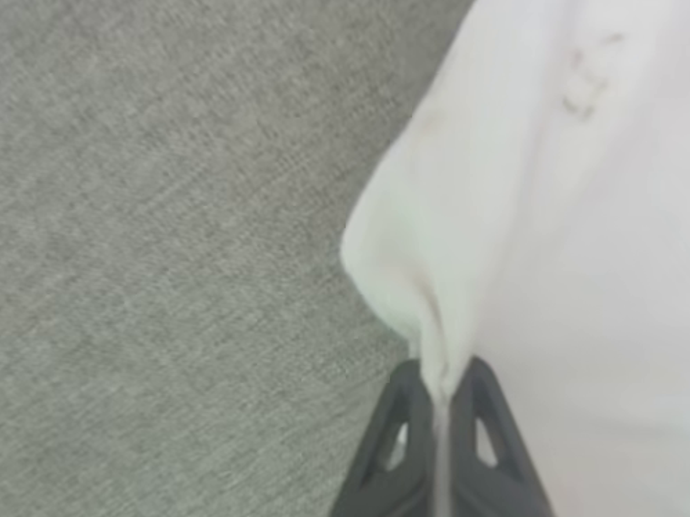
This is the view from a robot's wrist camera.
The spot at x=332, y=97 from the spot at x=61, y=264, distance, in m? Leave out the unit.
0.066
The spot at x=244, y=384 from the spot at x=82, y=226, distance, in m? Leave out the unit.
0.047
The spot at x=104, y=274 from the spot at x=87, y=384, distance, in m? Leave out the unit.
0.024
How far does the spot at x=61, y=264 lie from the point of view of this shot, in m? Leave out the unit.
0.153
